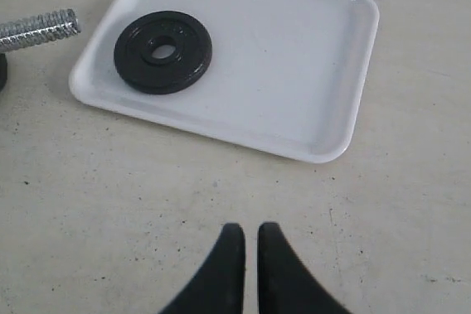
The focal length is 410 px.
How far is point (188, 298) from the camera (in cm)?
7.7
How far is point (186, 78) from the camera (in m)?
0.36
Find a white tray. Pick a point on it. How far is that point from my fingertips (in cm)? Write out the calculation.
Where the fingertips would meet: at (253, 250), depth ≈ 12.0 cm
White tray: at (278, 92), depth ≈ 37.0 cm
Ahead = object depth - fingertip depth = 37.0 - 12.0 = 25.0 cm
Right of the fingertips ≈ 2.1 cm
Down from the fingertips ≈ -7.7 cm
Straight-line distance = sqrt(ahead^2 + right^2 + down^2) = sqrt(25.0^2 + 2.1^2 + (-7.7)^2) = 26.2 cm
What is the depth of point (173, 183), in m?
0.34
